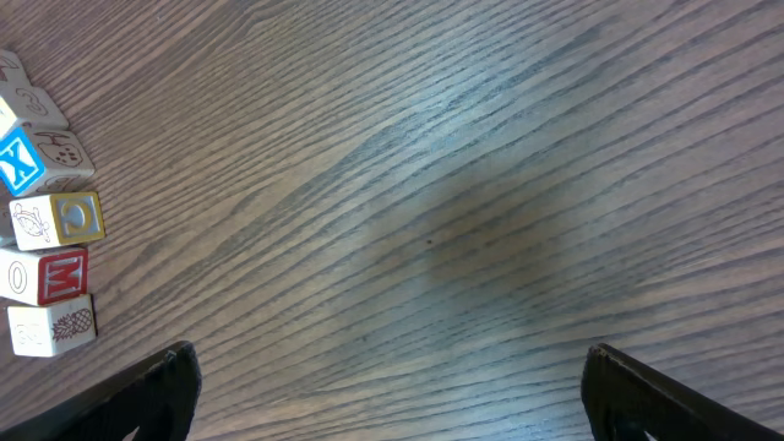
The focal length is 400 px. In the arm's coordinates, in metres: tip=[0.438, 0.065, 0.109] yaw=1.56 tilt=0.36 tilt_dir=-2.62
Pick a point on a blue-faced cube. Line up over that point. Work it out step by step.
Blue-faced cube: pixel (47, 167)
Spot straight below the gripper: (431, 260)
Error right in the picture: about -0.213 m
Error up in the picture: about 0.047 m
Picture right, in the arm's axes = (cos(yaw), sin(yaw)) = (cos(1.56), sin(1.56)) = (0.011, 1.000)
Picture up, in the arm's axes = (-sin(yaw), cos(yaw)) = (-1.000, 0.011)
Move = error right * picture right + error up * picture up = -0.213 * (0.011, 1.000) + 0.047 * (-1.000, 0.011) = (-0.049, -0.212) m
Goal = tip + move = (0.438, 0.065) + (-0.049, -0.212) = (0.389, -0.147) m
Distance to move = sqrt((-0.049)^2 + (-0.212)^2) = 0.218 m
Lined up already (within 0.02 m)? 0.218 >= 0.02, so no
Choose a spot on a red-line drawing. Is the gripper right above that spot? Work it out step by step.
Red-line drawing: pixel (75, 324)
Spot straight below the gripper: (431, 260)
Error right in the picture: about -0.220 m
Error up in the picture: about -0.050 m
Picture right, in the arm's axes = (cos(yaw), sin(yaw)) = (cos(1.56), sin(1.56)) = (0.011, 1.000)
Picture up, in the arm's axes = (-sin(yaw), cos(yaw)) = (-1.000, 0.011)
Move = error right * picture right + error up * picture up = -0.220 * (0.011, 1.000) + (-0.050) * (-1.000, 0.011) = (0.048, -0.221) m
Goal = tip + move = (0.438, 0.065) + (0.048, -0.221) = (0.486, -0.156) m
Distance to move = sqrt(0.048^2 + (-0.221)^2) = 0.226 m
Lined up (within 0.02 m)? 0.226 >= 0.02, so no
